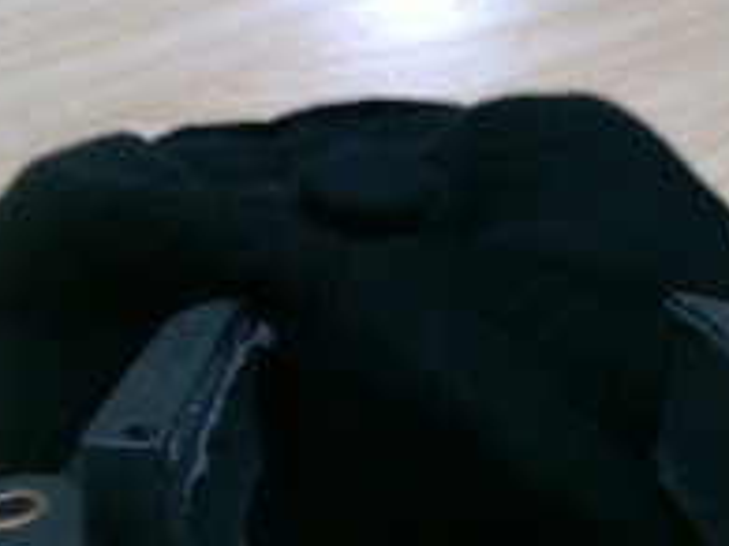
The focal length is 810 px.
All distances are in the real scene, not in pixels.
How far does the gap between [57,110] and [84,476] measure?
215 millimetres

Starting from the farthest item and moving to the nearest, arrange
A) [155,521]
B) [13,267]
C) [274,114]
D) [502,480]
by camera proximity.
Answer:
[274,114] > [13,267] > [502,480] > [155,521]

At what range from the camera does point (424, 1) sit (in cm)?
29.5

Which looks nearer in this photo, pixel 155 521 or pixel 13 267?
pixel 155 521

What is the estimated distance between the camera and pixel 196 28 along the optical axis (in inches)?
11.14

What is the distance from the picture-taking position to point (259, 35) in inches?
11.12

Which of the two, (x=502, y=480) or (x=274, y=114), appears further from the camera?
(x=274, y=114)

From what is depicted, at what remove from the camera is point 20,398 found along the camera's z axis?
0.125 metres

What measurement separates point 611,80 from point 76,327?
0.212 metres

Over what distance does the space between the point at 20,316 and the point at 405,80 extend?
0.176 m

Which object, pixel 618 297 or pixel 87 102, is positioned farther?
pixel 87 102

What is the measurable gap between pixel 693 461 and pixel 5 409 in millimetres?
101

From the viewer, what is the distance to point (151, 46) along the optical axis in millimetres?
277

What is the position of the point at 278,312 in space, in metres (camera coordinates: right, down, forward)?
(-0.010, 0.005, 0.098)

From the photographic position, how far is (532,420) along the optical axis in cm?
9.2

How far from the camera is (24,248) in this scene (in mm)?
117

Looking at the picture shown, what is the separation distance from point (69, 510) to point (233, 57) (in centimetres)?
23.2

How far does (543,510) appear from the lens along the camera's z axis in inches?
3.56

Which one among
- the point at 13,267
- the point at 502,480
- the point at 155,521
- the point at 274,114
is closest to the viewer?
the point at 155,521

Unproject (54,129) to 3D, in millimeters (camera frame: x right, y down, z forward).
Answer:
(-96, -44, 254)

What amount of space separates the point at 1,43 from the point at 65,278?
0.195 metres

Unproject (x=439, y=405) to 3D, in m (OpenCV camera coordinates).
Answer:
(0.008, 0.015, 0.091)

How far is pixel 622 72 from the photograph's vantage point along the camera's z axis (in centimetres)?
27.6
